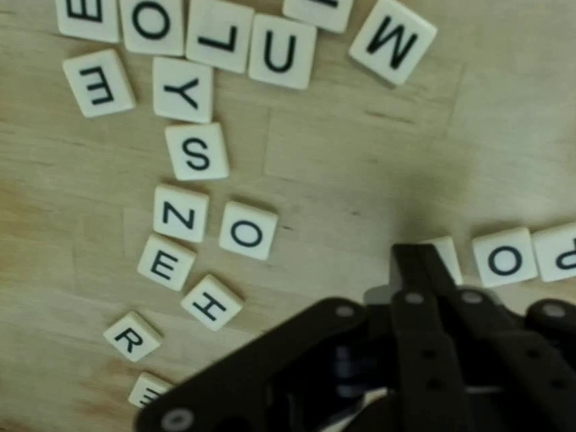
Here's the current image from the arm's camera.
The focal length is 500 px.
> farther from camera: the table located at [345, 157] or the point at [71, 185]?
the point at [71, 185]
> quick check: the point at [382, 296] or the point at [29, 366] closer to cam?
the point at [382, 296]
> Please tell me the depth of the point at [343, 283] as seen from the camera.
18.4 centimeters
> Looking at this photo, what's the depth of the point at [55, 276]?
20.9 centimeters
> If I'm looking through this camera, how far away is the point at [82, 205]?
19.1 centimeters
